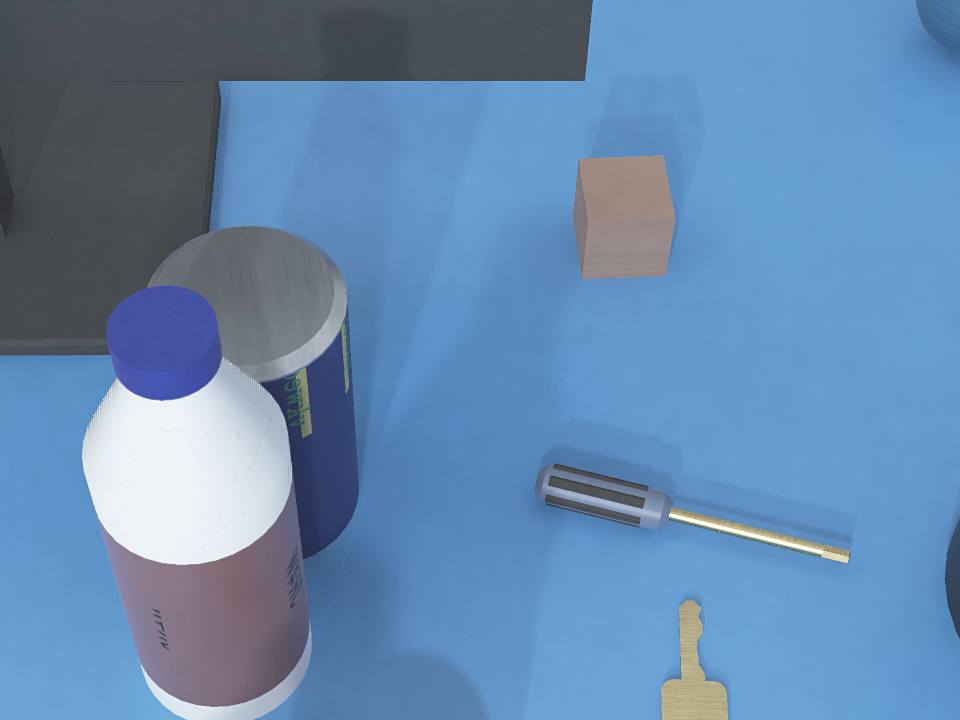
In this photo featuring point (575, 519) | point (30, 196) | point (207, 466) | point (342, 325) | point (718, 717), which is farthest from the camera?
point (30, 196)

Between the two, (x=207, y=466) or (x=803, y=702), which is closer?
(x=207, y=466)

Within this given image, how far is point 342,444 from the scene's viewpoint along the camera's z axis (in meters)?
0.596

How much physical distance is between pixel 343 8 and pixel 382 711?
0.262 meters

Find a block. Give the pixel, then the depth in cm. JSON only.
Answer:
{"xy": [623, 217], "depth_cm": 69.2}

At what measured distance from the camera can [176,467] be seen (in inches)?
18.94

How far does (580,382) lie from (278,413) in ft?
0.659

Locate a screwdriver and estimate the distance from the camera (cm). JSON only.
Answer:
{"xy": [652, 509], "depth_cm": 63.4}

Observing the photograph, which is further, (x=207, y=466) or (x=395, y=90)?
(x=395, y=90)

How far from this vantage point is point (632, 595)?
24.74 inches

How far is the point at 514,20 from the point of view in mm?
658

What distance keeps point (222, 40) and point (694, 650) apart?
0.292 m

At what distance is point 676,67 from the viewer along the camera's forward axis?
79.7 centimetres

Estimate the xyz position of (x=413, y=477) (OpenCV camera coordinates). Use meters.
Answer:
(-0.026, 0.045, 0.657)

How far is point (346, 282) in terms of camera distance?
71.5cm

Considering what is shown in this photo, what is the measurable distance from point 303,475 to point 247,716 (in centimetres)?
8.6

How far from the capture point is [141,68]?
26.48 inches

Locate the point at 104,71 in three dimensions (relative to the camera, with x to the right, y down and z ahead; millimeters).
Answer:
(-148, -113, 673)

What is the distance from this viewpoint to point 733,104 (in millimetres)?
783
